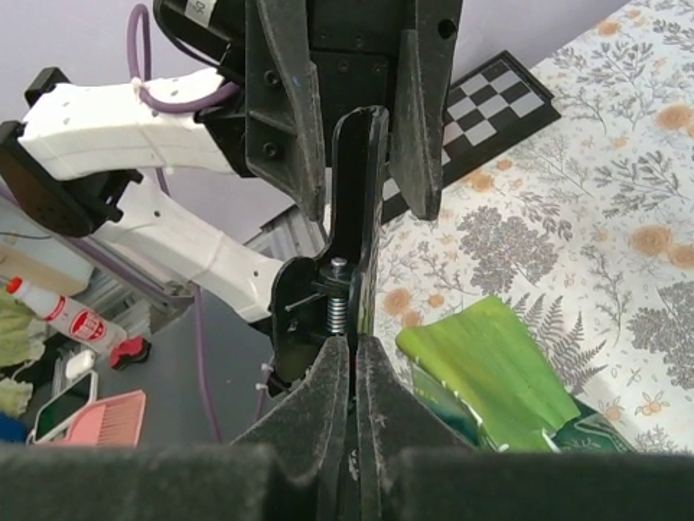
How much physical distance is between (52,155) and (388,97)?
32.3 centimetres

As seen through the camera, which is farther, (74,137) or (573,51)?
(573,51)

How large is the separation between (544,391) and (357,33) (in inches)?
11.87

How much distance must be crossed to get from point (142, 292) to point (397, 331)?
487 millimetres

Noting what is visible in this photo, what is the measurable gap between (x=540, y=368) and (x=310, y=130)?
318 millimetres

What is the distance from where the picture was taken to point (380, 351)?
0.424 ft

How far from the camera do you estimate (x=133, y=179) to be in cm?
54.2

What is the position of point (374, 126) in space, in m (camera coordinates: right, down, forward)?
(0.007, -0.033, 0.139)

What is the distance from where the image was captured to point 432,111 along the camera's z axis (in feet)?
0.67

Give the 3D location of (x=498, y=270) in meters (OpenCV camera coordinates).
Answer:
(0.183, 0.012, 0.678)

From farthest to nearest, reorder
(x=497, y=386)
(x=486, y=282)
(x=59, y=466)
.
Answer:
(x=486, y=282) → (x=497, y=386) → (x=59, y=466)

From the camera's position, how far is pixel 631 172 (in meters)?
0.66

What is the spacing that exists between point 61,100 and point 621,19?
2.503 ft

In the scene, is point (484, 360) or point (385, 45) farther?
point (484, 360)

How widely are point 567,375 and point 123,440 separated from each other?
0.64 metres

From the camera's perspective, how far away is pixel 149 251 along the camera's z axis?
57.4 centimetres

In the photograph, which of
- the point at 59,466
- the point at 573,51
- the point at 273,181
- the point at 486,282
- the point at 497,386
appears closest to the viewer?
the point at 59,466

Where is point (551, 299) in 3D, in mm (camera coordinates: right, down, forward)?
(227, 43, 620)

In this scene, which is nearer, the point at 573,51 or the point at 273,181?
the point at 273,181

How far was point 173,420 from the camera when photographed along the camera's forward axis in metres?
0.83

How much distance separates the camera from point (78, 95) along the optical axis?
0.45 meters

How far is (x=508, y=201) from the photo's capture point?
73.4 cm

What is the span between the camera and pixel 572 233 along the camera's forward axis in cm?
65.6
